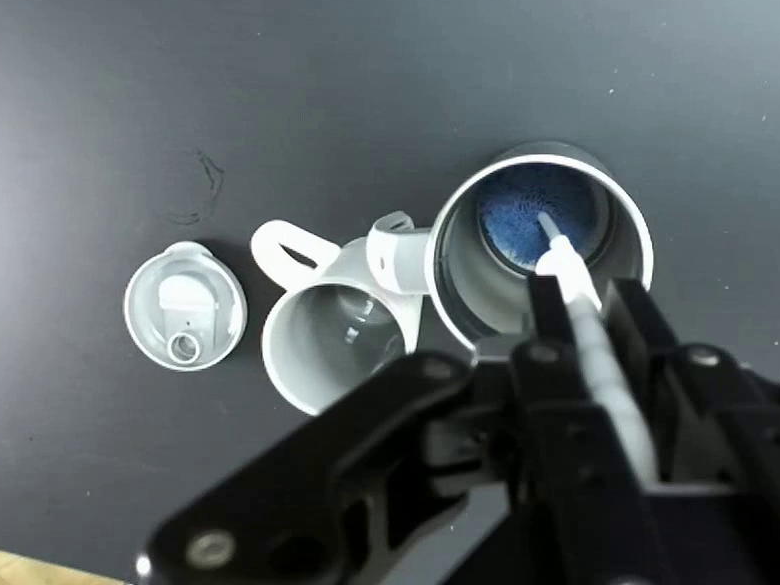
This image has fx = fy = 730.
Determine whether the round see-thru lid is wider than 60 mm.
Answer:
yes
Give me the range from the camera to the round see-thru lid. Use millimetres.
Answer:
528
